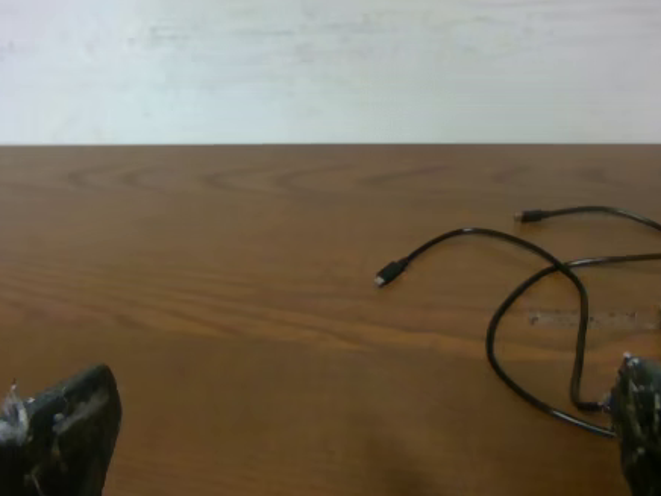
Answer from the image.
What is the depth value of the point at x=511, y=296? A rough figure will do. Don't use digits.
fourteen inches
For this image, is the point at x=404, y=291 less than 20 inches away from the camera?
yes
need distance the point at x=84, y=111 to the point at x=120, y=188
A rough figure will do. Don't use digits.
seven inches
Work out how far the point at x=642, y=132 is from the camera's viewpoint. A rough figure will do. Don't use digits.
twenty-one inches
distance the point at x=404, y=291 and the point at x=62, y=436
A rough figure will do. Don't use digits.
twelve inches
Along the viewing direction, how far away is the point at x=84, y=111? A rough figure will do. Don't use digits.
twenty-seven inches
